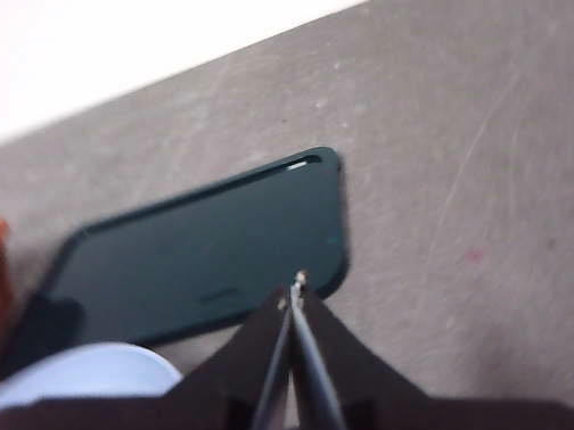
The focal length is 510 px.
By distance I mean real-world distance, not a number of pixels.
Input: Say how far the spot at pixel 546,32 is from the spot at pixel 413,208.
Output: Just about 23.0 cm.
Input: depth of the spot at pixel 518,341
Output: About 23.2 cm from the camera.
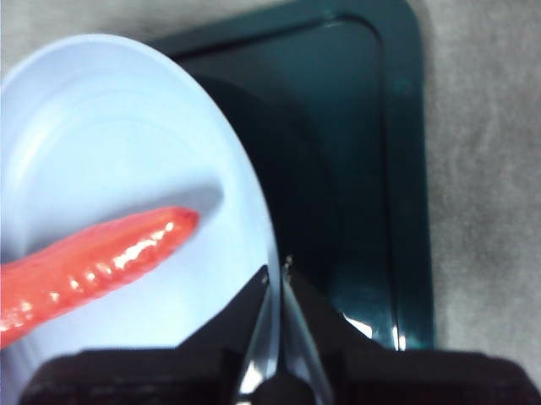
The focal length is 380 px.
Input: Say how far the spot at pixel 220,28 is from the spot at pixel 308,209.
Output: Just about 8.5 cm.
Input: depth of the spot at pixel 220,28
Output: About 16.0 cm from the camera.
